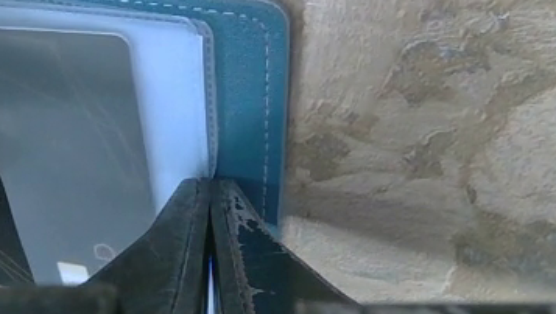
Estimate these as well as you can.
How do the spot at pixel (182,294) and the spot at pixel (221,106) compare, which is closer to the camera? Answer: The spot at pixel (182,294) is the nearer one.
How do the spot at pixel (159,187) and the spot at pixel (173,41) compare, which is closer to the camera? Answer: The spot at pixel (173,41) is the nearer one.
Distance between the spot at pixel (159,187) and the spot at pixel (173,41) please
[m] Answer: Around 0.037 metres, point to point.
Depth of the spot at pixel (313,50) from the viewer? [m] Answer: Maybe 0.128 metres.
What is the direct line distance between the spot at pixel (285,131) and the spot at pixel (313,50)? [m] Answer: Approximately 0.019 metres.
Is the spot at pixel (209,100) in excess of 0.27 metres from the lens? Yes or no? Answer: no
